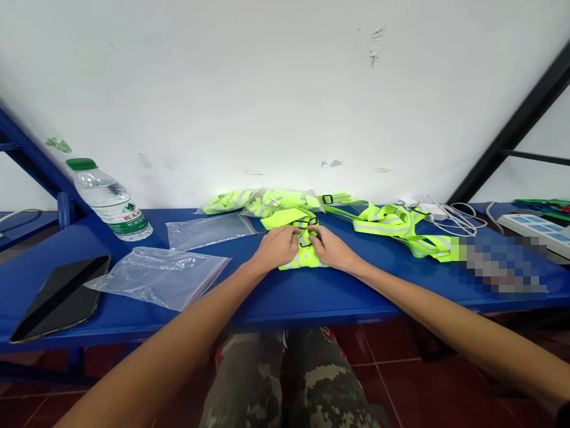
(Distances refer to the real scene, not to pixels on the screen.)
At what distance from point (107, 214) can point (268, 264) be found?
1.100ft

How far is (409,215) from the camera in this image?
439 mm

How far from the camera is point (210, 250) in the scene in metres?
0.394

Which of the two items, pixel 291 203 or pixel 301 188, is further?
pixel 301 188

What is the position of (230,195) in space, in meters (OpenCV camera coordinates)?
(-0.139, -0.065, 0.489)

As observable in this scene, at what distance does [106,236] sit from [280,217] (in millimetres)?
588

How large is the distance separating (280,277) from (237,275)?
94 millimetres

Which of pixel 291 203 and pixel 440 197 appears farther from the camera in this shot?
pixel 440 197

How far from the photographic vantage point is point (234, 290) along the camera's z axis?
261mm

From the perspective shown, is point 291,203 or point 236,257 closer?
point 236,257

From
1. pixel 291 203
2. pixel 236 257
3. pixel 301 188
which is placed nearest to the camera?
pixel 236 257

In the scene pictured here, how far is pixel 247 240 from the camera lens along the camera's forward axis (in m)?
0.431

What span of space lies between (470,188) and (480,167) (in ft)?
0.286

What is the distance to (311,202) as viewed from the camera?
1.580 ft

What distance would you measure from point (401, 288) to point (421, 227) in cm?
37.2

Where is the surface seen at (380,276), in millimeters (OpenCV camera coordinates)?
(145, 125, 273)

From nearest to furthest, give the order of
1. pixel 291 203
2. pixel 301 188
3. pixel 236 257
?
pixel 236 257 < pixel 291 203 < pixel 301 188

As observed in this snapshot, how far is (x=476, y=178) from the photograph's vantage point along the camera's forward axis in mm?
539

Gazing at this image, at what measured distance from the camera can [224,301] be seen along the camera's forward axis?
0.813ft

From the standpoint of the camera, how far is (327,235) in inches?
14.05

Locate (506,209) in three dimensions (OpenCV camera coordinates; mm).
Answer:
(793, -21, 621)

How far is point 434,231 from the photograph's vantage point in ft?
1.647

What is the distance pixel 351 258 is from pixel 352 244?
0.610 ft
